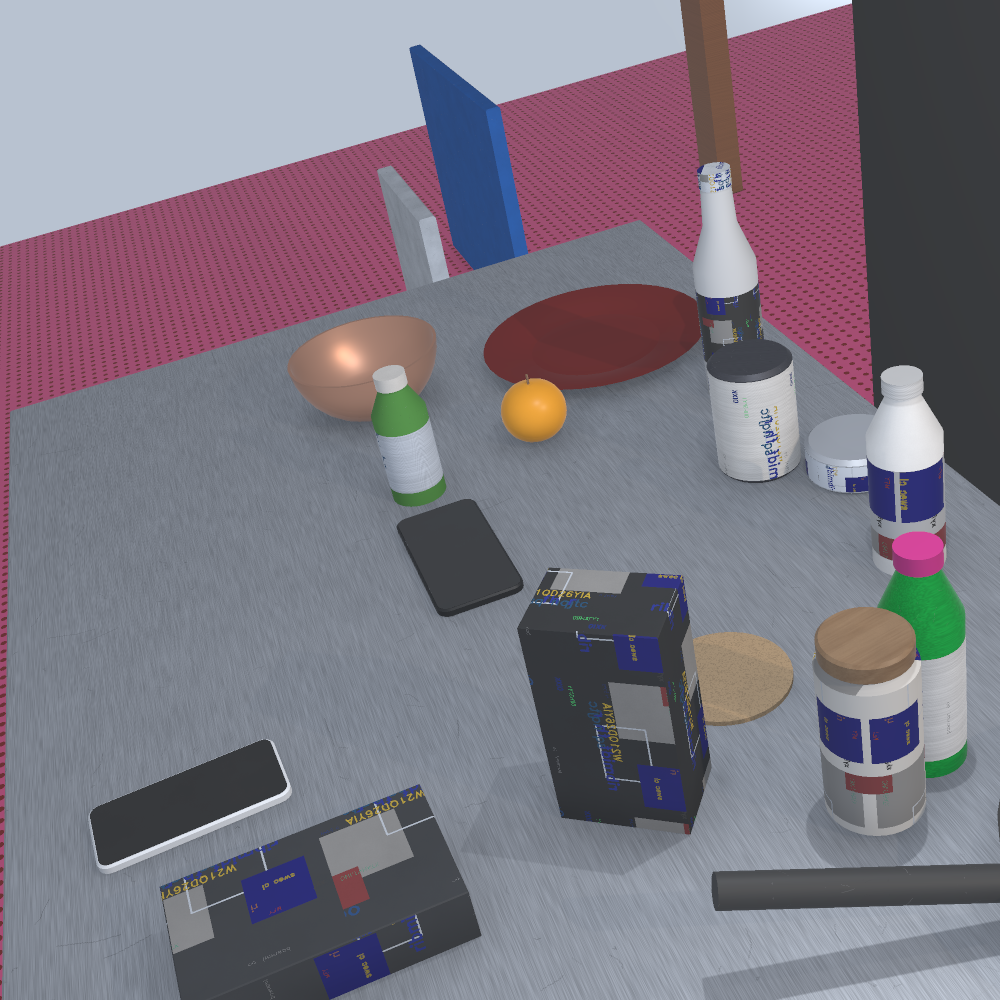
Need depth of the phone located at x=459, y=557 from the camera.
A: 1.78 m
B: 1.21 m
B

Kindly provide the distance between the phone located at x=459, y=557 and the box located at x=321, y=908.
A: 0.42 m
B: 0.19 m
A

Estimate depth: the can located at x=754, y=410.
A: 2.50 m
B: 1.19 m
B

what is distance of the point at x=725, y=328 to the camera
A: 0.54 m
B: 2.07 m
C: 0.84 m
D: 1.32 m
D

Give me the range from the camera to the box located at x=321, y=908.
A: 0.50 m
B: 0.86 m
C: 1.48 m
B

